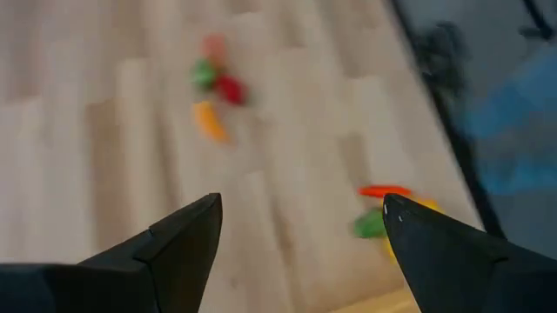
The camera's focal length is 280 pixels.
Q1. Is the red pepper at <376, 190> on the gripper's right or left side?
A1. right

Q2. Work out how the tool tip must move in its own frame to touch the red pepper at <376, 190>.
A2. 9.5 cm to the right, 8.3 cm down, 18.2 cm forward

